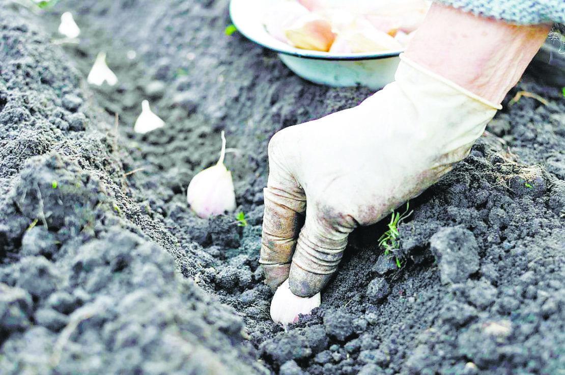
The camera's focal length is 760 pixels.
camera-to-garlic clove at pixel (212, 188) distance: 17.6 inches
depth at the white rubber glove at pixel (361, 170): 13.5 inches
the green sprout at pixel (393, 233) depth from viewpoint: 14.2 inches
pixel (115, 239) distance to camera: 12.4 inches
